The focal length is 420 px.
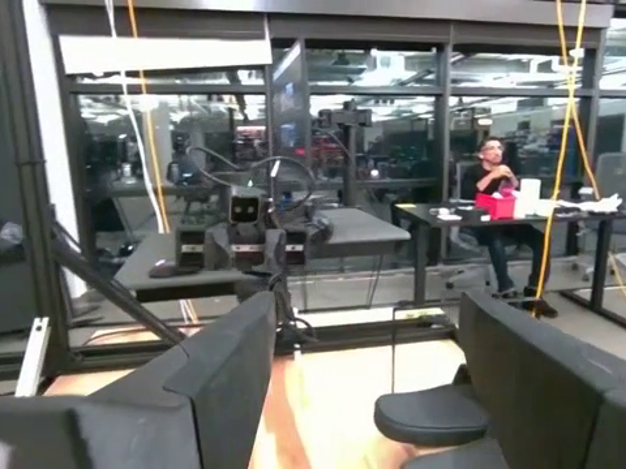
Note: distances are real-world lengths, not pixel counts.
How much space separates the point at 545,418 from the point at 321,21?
3.782 metres

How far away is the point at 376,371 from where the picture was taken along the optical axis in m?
0.729

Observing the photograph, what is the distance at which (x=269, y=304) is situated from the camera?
0.324ft

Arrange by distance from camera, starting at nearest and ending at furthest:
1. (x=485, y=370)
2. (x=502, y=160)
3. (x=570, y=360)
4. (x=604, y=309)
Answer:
(x=570, y=360) < (x=485, y=370) < (x=604, y=309) < (x=502, y=160)

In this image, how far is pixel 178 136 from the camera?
139.48 inches

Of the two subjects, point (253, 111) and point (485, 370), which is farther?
point (253, 111)

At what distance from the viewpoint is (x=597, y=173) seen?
3216 mm

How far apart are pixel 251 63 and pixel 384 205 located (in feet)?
5.514

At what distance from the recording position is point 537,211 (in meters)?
2.581

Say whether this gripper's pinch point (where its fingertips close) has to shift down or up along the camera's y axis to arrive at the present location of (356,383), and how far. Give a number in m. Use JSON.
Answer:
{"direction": "down", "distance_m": 0.228}

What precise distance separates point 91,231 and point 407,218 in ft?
8.539

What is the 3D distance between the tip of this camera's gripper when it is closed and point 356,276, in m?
3.831

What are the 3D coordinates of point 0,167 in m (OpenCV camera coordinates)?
(-1.988, -0.428, 2.768)

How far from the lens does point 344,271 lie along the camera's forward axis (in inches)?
157.18

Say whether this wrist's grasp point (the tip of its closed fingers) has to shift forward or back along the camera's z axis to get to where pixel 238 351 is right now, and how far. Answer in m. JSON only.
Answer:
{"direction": "back", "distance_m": 0.033}

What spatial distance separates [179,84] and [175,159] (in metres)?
0.605

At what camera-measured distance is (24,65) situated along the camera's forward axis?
0.653 metres

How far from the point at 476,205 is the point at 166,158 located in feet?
8.140

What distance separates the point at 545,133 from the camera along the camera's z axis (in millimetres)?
3960

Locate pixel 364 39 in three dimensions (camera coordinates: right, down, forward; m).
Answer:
(0.432, -1.622, 3.490)

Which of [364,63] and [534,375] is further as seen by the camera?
[364,63]

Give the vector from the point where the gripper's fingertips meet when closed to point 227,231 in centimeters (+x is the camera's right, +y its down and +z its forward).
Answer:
(-13.5, -2.3, 49.1)

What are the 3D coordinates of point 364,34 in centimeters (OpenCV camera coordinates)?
(43.0, -165.9, 347.6)

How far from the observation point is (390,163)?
385.8 cm

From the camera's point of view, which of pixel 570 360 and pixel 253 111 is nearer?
pixel 570 360

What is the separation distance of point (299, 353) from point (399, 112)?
3362 mm

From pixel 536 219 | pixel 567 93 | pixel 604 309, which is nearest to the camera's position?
pixel 536 219
